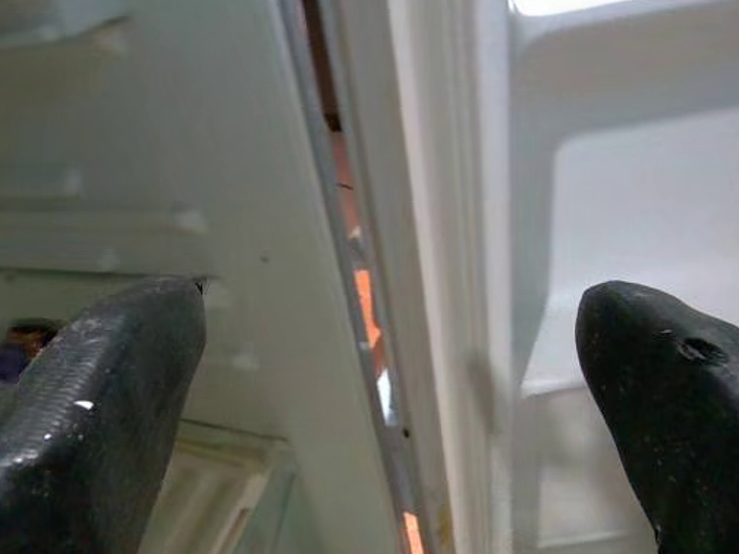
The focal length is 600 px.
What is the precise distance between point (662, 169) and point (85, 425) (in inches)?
13.03

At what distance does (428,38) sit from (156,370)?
19.6 centimetres

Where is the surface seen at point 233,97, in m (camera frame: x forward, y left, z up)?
(0.318, 0.074, 0.098)

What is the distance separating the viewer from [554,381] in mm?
334

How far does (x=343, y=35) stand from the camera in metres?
0.280

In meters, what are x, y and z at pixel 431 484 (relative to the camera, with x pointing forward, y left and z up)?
(0.498, -0.052, -0.175)

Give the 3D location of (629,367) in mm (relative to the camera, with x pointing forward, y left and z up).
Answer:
(86, -37, -13)

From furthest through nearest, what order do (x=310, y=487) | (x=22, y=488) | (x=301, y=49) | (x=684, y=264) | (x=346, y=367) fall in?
(x=310, y=487)
(x=346, y=367)
(x=684, y=264)
(x=301, y=49)
(x=22, y=488)

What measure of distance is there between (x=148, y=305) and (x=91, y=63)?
30.2 centimetres

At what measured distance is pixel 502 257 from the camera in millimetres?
258

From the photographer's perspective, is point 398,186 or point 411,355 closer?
point 398,186

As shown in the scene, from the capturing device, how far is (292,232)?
37.1cm

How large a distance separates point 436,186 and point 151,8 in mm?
171

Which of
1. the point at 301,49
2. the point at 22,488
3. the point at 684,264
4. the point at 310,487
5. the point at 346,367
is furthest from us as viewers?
the point at 310,487

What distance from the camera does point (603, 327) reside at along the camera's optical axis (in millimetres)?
93

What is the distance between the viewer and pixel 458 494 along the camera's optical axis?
0.481m

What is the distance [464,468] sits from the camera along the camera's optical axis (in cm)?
42.6

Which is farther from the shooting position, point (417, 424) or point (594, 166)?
point (417, 424)

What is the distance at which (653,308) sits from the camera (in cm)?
8.1

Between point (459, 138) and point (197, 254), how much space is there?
228mm

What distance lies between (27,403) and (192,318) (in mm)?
37

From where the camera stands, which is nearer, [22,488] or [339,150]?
[22,488]

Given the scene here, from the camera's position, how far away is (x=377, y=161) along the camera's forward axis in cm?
31.6
